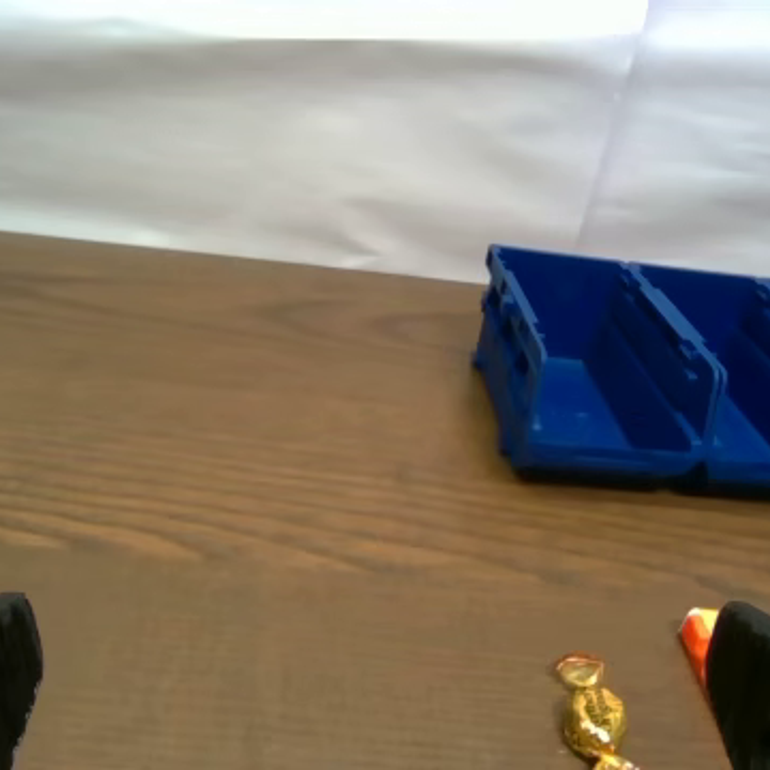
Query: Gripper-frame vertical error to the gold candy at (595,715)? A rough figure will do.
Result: 15 cm down.
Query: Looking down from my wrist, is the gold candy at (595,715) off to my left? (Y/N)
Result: N.
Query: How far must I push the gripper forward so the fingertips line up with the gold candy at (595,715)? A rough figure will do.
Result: 11 cm.
